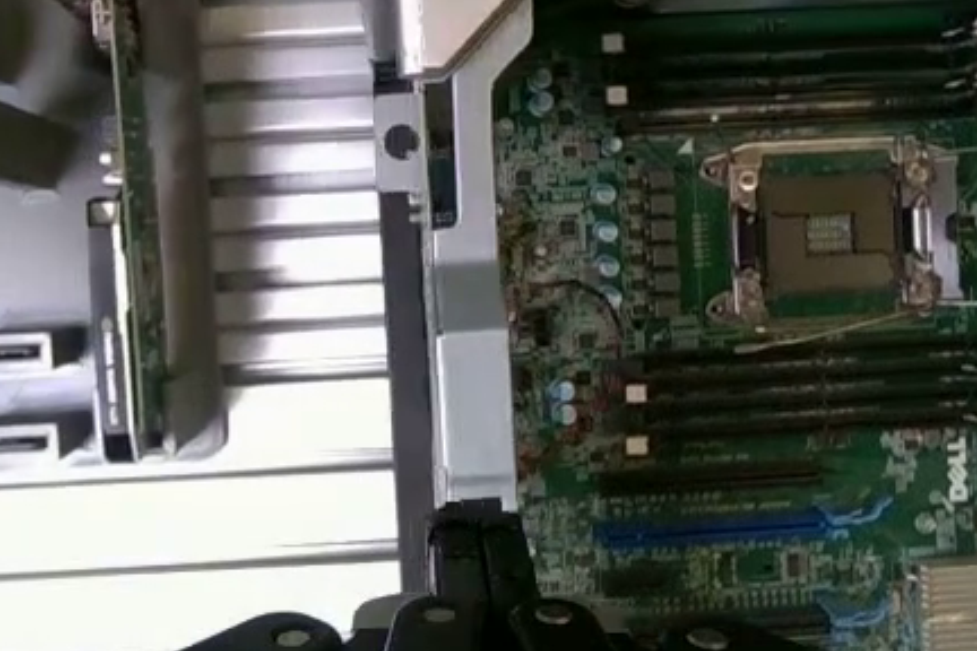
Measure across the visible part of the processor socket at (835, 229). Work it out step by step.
Real span ≈ 8.4 cm
Endpoints: (730, 234), (946, 224)
Span in the image = √((946 - 730)² + (234 - 224)²) = 216 px
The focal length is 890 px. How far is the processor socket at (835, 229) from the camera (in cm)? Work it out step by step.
Distance = focal length · real span / span in the image = 890 · 8.4 / 216 = 34.6 cm
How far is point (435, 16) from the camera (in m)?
0.213
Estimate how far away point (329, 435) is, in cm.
38.0
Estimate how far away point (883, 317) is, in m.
0.360
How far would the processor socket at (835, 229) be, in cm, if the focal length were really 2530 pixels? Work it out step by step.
Distance = focal length · real span / span in the image = 2530 · 8.4 / 216 = 98.4 cm
